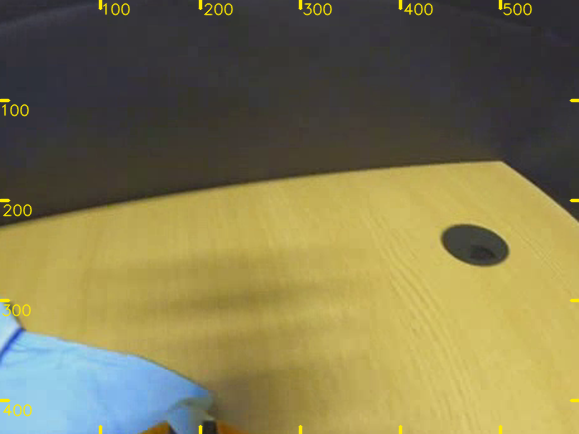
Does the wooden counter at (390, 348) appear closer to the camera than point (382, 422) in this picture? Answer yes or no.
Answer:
No.
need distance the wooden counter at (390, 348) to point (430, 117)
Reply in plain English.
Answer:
259 mm
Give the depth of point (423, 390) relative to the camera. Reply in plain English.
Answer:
224 mm from the camera.
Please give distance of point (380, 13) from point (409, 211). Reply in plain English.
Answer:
It's about 200 mm.
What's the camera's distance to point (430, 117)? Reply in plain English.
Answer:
Around 383 mm.
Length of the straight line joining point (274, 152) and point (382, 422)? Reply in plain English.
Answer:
275 mm
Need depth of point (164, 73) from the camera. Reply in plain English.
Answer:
About 275 mm.
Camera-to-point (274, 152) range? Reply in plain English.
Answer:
Around 379 mm.
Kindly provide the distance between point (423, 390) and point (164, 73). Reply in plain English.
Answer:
About 303 mm, straight-line.
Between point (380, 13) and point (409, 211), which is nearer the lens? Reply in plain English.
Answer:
Looks like point (380, 13).
